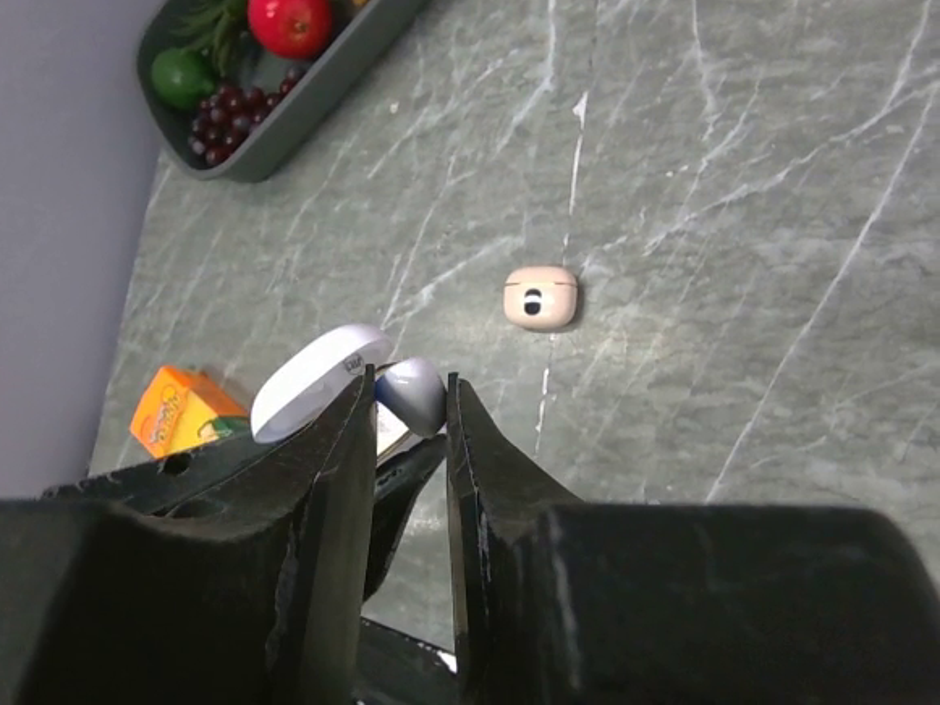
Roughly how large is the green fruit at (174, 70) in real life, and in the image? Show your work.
Actual span ≈ 6.6 cm
Edge pixels: (160, 52), (198, 99)
Span in the image = √((198 - 160)² + (99 - 52)²) = 60 px
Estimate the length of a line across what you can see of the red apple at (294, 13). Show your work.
Actual span ≈ 7.8 cm
Edge pixels: (248, 13), (330, 13)
Span in the image = 330 - 248 = 82 px
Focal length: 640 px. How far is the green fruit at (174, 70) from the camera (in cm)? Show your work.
Distance = focal length × actual span / span in the image = 640 × 6.6 / 60 = 70.4 cm
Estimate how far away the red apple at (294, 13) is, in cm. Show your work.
Distance = focal length × actual span / span in the image = 640 × 7.8 / 82 = 60.9 cm
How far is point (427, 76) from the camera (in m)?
0.569
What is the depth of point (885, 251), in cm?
37.6
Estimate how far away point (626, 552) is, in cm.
3.2
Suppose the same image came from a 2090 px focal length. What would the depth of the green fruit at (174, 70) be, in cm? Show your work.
Distance = focal length × actual span / span in the image = 2090 × 6.6 / 60 = 229.9 cm
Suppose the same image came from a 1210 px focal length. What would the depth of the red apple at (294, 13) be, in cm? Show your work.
Distance = focal length × actual span / span in the image = 1210 × 7.8 / 82 = 115.1 cm
